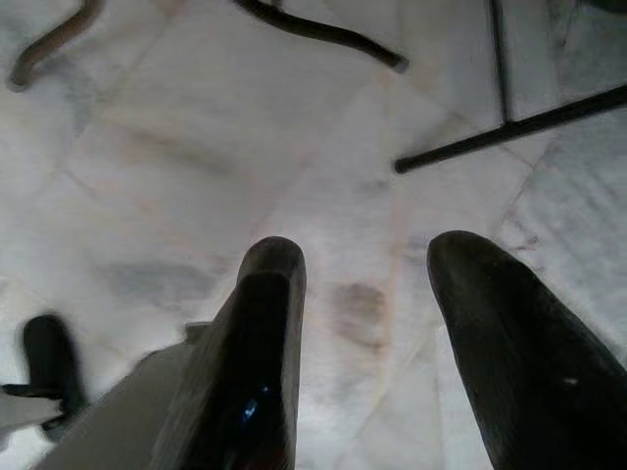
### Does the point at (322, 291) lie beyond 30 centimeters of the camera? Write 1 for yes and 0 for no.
1

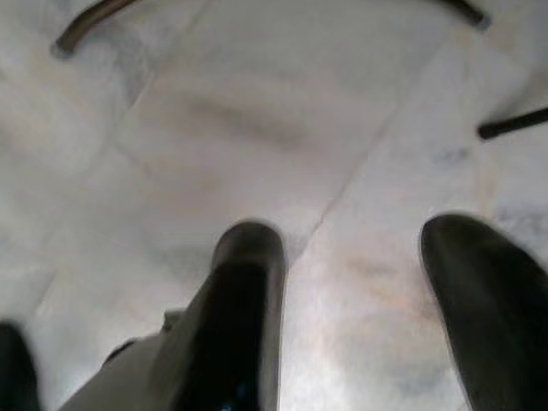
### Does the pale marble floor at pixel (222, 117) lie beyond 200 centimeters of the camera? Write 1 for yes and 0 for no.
0

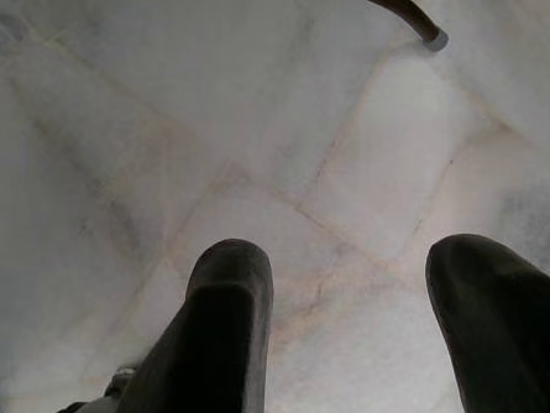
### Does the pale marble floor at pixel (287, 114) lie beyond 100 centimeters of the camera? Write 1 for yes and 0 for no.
0

